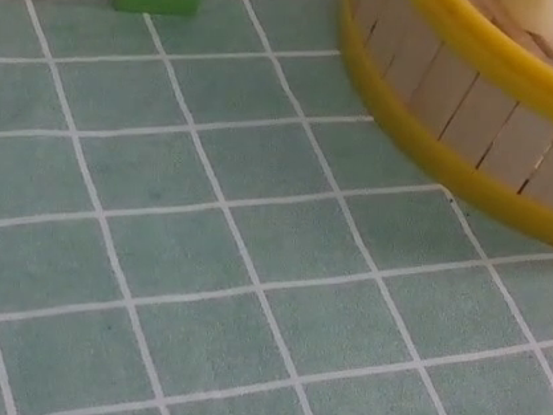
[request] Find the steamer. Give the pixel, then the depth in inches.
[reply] (507, 123), 18.0 inches
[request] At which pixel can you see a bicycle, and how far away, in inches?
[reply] I'd need a view that shows the bicycle, and this one doesn't.
